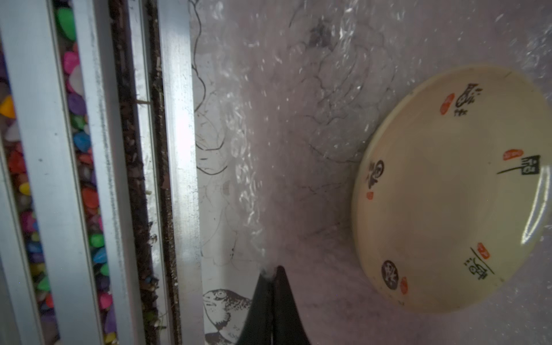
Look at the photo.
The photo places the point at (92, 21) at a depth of 9 cm.
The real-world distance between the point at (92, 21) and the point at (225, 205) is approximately 11 cm.
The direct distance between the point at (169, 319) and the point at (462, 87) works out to 24 cm.
